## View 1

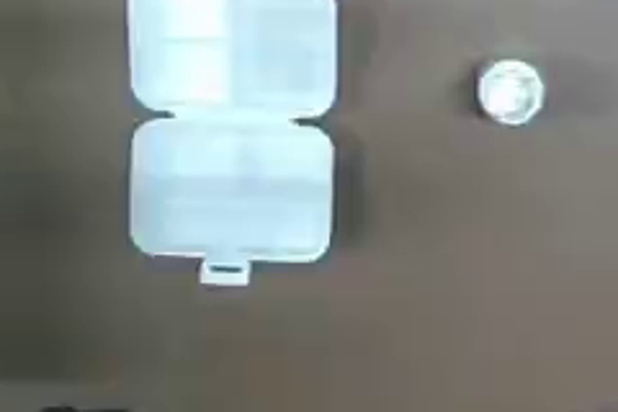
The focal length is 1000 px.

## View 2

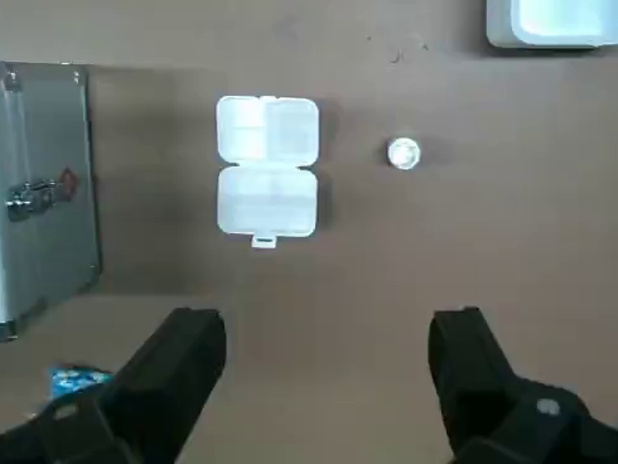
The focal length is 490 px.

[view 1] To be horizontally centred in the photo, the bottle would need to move left.
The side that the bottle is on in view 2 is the right.
